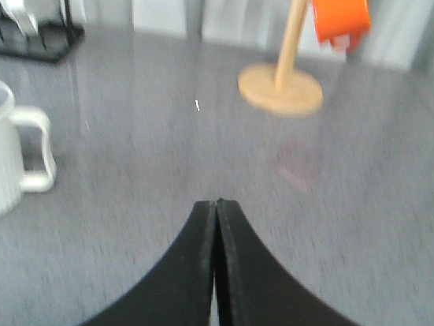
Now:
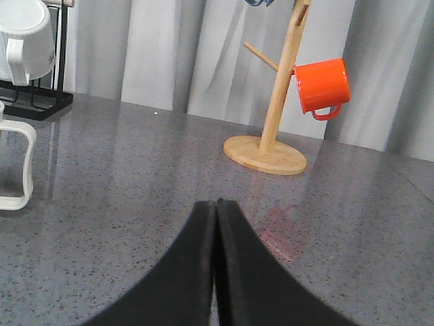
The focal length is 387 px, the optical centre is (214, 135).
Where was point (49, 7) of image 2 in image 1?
out of view
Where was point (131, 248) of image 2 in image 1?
[150, 219]
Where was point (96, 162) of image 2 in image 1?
[113, 116]
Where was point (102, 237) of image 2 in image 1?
[123, 209]
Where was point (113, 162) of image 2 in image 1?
[129, 114]
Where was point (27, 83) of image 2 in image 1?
[34, 29]
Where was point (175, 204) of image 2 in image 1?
[189, 163]
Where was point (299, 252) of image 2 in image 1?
[305, 211]
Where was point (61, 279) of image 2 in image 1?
[89, 257]
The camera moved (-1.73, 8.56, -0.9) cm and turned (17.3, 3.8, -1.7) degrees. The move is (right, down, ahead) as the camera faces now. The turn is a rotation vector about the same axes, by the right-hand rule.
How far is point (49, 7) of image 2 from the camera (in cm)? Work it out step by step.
In image 1: out of view, so can't triangulate
Estimated depth ≈ 62.0 cm
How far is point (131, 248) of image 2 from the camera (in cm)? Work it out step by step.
In image 1: (150, 219)
Lens distortion: small
Without the rotation = (150, 219) rotated by (-17.3, -3.8, 1.7) degrees = (109, 354)
Disparity in y = 354 - 248 = 106 px
Pixels from centre = 354 - 135 = 219 px
Depth = (focal length · move down - pixels from centre · move ahead) / disparity = (387 · 8.56 - 219 · (-0.9)) / 106 = (3312.72 - (-197.1)) / 106 = 3509.82 / 106 = 33.1 cm
